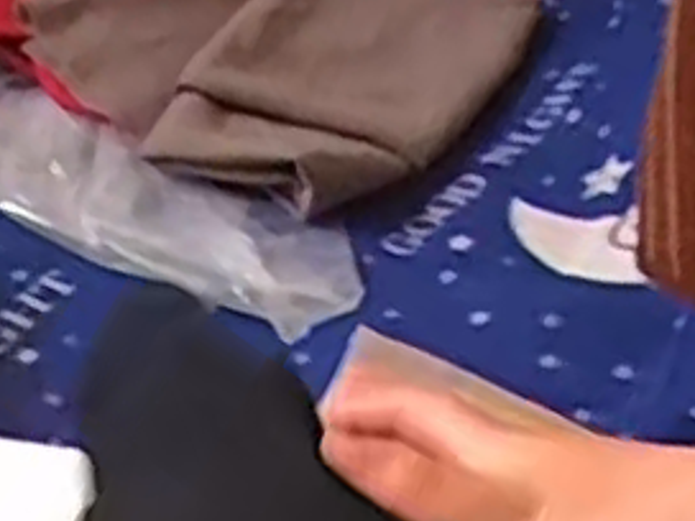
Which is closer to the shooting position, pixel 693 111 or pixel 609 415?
pixel 693 111

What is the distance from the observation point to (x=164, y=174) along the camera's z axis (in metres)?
0.84

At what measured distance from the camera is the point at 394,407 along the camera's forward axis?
1.435 ft

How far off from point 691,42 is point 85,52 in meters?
0.39

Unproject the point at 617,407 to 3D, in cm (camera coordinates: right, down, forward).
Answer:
(13.2, 7.2, 72.1)

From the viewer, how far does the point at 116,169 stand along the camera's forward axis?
83.9 cm

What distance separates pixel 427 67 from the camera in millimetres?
918

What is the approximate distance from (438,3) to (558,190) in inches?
7.04

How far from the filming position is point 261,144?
0.83 metres

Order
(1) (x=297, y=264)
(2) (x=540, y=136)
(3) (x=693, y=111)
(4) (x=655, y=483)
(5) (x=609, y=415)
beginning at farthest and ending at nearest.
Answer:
1. (2) (x=540, y=136)
2. (1) (x=297, y=264)
3. (5) (x=609, y=415)
4. (3) (x=693, y=111)
5. (4) (x=655, y=483)

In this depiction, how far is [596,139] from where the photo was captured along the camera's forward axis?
0.88 m

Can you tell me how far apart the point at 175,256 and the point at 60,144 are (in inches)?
4.66

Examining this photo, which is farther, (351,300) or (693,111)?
(351,300)

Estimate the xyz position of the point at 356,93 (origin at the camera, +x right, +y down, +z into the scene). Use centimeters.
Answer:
(0.5, -10.3, 88.7)

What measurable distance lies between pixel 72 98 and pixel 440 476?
542 mm

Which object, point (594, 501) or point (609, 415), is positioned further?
point (609, 415)

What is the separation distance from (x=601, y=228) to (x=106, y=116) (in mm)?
294

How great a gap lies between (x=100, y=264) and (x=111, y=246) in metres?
0.01

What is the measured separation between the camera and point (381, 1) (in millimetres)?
967

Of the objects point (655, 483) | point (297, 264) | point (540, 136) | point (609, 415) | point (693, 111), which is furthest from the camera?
point (540, 136)

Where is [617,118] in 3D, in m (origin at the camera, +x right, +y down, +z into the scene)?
(0.162, -0.086, 0.885)

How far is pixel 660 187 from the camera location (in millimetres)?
682

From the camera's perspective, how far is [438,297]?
78.1 cm
